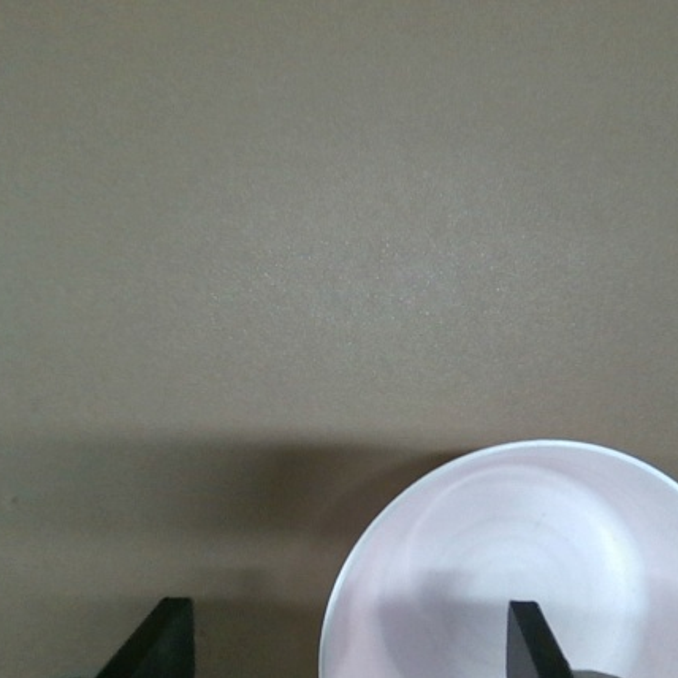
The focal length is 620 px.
To grab the white bowl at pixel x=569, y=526, do I steer left or right? Horizontally, the white bowl is offset from the gripper to the right.
distance from camera to the white bowl? The z-distance from the camera to the white bowl is 20.2 cm.
In the wrist cam view, is the white bowl up or down from where the gripper points, and by how much? In the eye-in-hand camera, the up/down gap between the gripper's aim and the white bowl is 1.3 cm up.
